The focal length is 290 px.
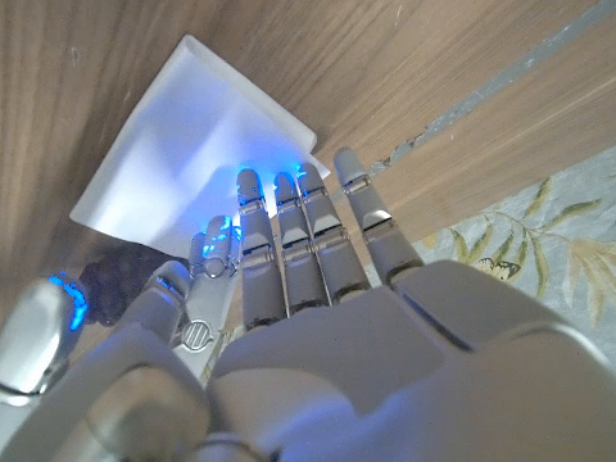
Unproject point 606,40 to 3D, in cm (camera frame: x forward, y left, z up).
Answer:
(19.9, -18.6, 11.0)

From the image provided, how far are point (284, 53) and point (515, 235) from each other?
0.398 meters

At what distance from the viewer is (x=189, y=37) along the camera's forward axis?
0.118m

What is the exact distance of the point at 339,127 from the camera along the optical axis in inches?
7.67

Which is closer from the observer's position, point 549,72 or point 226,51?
point 226,51

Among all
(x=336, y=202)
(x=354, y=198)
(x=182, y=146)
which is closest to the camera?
(x=354, y=198)

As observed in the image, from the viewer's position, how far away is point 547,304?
1.241 ft

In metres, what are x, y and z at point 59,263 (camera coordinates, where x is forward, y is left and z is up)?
(0.237, 0.221, -0.027)

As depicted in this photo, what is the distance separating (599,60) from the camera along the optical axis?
0.705 feet

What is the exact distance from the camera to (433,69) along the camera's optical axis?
0.580ft

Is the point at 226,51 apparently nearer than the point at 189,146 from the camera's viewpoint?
Yes

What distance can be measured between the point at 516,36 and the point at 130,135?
0.716 feet

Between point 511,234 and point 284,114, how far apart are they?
380mm

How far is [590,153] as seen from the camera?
1.171ft

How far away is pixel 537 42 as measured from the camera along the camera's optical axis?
0.599 ft

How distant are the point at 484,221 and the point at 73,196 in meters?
0.471

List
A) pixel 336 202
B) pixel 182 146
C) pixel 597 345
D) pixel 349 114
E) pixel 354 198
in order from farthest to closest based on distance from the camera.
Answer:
pixel 597 345, pixel 336 202, pixel 349 114, pixel 182 146, pixel 354 198

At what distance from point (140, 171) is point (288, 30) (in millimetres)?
107

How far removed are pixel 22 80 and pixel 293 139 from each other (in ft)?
0.404

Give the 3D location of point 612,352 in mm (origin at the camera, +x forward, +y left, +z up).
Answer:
(342, -332, -123)

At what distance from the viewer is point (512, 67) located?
195 mm

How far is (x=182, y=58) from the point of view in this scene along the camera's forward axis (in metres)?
0.121

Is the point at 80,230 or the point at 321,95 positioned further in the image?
the point at 80,230
